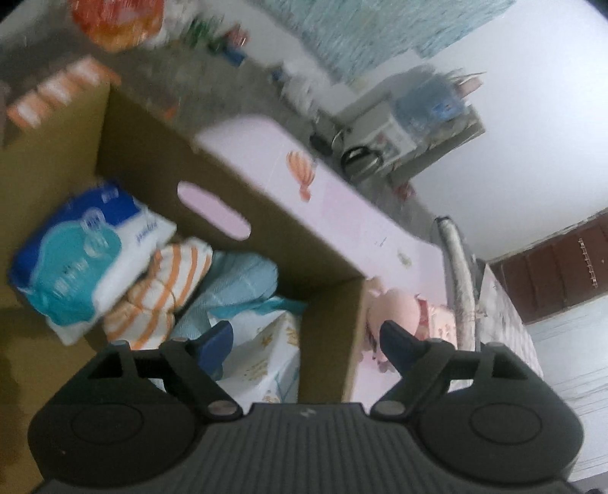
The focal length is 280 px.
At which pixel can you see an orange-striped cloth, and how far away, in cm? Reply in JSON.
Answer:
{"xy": [167, 289], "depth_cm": 19.1}

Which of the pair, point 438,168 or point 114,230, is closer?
point 114,230

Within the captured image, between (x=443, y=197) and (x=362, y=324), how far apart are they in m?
2.12

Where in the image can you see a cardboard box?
(243, 179)

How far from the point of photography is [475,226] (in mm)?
2231

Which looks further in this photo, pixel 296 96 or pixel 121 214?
pixel 296 96

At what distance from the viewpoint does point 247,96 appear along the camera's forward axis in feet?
3.88

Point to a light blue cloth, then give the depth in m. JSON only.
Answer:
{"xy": [236, 281], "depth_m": 0.224}

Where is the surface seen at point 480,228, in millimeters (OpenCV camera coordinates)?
(1583, -271, 2248)

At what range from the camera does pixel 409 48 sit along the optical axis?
45.97 inches

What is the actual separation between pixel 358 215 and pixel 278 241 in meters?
0.30

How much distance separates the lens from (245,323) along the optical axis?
0.21m

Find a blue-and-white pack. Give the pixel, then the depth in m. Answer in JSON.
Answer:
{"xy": [80, 251], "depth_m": 0.152}

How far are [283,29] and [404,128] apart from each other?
34.78 inches

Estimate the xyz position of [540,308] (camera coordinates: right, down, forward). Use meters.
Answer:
(2.264, 0.492, 2.037)

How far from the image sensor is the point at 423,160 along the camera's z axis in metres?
1.64

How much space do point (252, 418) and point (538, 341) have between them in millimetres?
2971

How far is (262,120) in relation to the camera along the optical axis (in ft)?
1.43

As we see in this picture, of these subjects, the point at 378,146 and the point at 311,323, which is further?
the point at 378,146

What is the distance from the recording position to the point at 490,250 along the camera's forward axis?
2492 mm

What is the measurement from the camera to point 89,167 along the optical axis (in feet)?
0.66

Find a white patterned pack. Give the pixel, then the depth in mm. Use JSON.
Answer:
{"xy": [262, 361], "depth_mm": 189}
